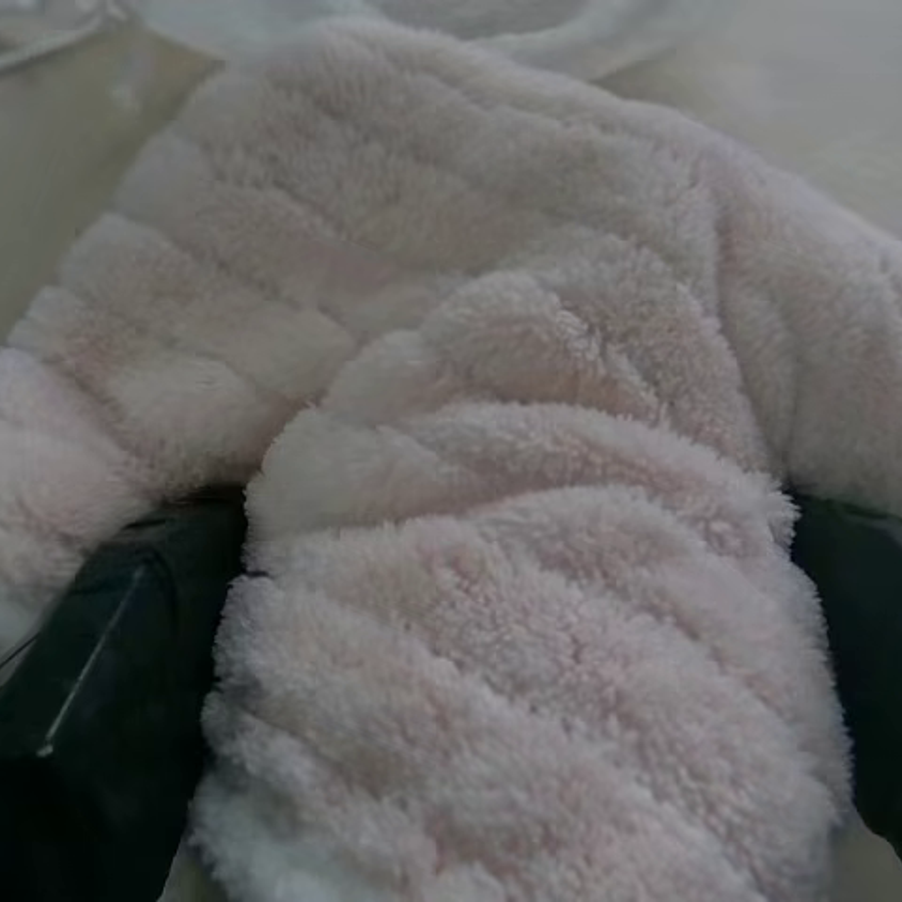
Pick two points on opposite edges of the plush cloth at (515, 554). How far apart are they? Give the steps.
Actual size: about 10.4 cm
Edge pixels: (37, 296), (841, 730)
Apparent size = sqrt((841 - 37)^2 + (730 - 296)^2) = 914 px
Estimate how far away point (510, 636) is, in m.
0.063
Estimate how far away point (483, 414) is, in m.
0.075
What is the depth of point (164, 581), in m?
0.069
